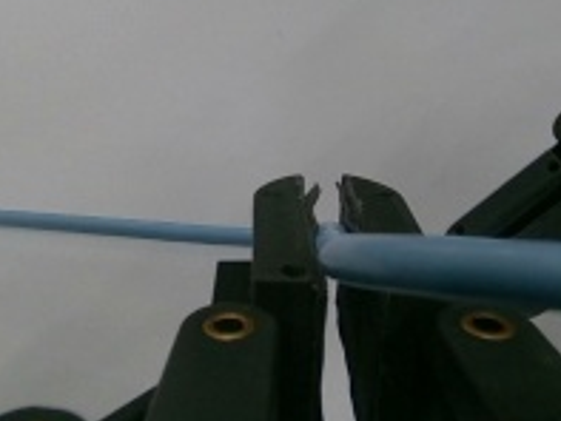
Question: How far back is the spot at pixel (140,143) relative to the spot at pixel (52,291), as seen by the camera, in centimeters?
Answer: 5.1 cm

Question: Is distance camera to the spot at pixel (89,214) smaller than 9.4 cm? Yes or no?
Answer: no

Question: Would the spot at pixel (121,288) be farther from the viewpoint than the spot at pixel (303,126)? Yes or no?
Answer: no

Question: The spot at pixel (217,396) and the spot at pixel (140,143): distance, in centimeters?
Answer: 20.7 cm

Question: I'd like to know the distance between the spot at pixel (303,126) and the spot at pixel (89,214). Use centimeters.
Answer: 9.9 cm

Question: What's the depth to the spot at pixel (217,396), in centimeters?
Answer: 6.2 cm

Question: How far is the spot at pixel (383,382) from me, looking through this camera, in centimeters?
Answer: 8.1 cm

